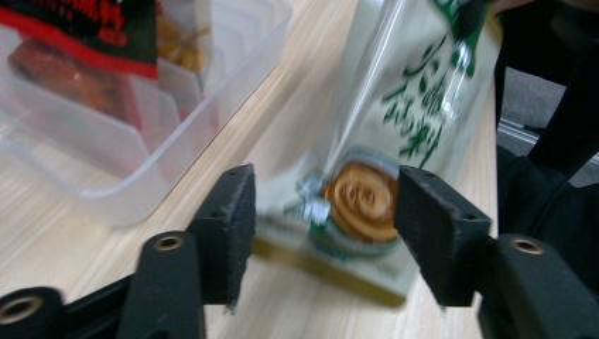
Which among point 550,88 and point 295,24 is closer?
point 295,24

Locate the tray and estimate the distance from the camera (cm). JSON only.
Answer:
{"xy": [175, 141], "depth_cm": 17.1}

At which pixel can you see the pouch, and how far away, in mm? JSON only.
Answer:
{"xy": [394, 141], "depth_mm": 156}

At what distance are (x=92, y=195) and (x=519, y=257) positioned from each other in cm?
15.8

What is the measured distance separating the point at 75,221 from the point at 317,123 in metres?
0.180

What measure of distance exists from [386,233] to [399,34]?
9.6 cm

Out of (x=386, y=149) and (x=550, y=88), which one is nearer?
(x=386, y=149)

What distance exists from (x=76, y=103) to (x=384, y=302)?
0.647 feet

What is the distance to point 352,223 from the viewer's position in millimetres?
154

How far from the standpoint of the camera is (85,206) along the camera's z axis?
156mm

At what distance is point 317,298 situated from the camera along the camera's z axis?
0.174 meters

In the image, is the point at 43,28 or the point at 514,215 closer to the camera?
the point at 43,28

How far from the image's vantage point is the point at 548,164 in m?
0.417

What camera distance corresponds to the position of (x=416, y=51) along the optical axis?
0.477ft

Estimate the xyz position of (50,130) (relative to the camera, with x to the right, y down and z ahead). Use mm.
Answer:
(-157, -25, 192)

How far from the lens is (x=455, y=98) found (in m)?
0.158

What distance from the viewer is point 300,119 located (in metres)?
0.256

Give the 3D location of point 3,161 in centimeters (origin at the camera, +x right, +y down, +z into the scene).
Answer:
(-19.5, -0.5, 20.0)

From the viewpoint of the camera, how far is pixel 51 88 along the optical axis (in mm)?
163
